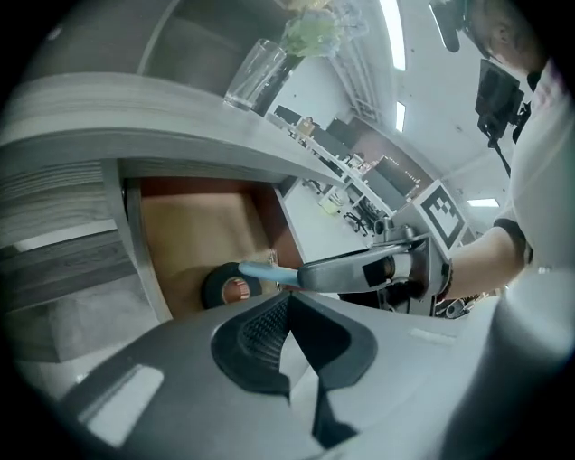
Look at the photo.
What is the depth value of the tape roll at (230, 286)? 148 millimeters.
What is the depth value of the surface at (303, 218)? 1687 millimeters.
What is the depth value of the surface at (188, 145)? 40 millimeters.
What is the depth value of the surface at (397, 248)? 104 millimeters.
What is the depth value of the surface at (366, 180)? 1750 millimeters.
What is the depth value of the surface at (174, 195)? 141 millimeters.
